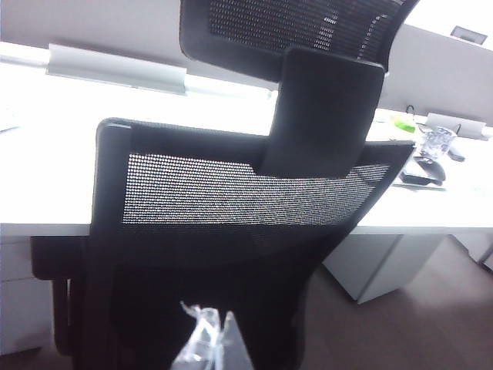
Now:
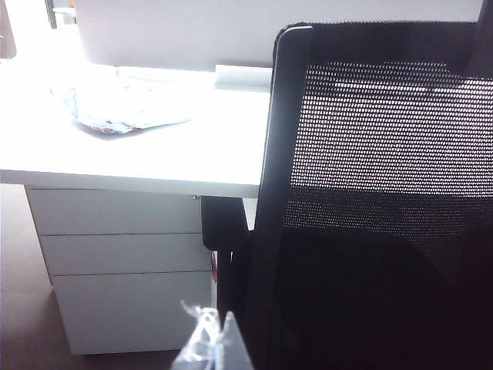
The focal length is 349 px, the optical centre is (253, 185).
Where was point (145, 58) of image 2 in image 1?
out of view
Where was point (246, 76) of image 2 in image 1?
[85, 62]
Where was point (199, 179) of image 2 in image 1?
[21, 219]
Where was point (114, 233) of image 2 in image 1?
out of view
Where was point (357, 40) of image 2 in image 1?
[173, 141]
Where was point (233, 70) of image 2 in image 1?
[68, 54]
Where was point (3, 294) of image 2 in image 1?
out of view
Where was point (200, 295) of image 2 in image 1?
[36, 300]
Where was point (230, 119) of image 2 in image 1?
[64, 126]
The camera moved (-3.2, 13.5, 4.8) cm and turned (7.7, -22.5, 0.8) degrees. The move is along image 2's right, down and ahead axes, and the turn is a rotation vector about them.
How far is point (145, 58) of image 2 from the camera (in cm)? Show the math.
In image 1: out of view, so can't triangulate
Depth by eye ≈ 110.6 cm
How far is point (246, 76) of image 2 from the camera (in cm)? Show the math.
In image 1: (85, 62)
Lens distortion: small
Without the rotation = (85, 62) rotated by (-7.7, 22.5, -0.8) degrees = (235, 123)
Parallax in y = 123 - 76 = 47 px
Pixels from centre = 123 - 185 = -62 px
Depth = (focal length * move down - pixels from centre * move ahead) / parallax = (349 * 13.5 - (-62) * 4.8) / 47 = (4711.5 - (-297.6)) / 47 = 5009.1 / 47 = 106.6 cm
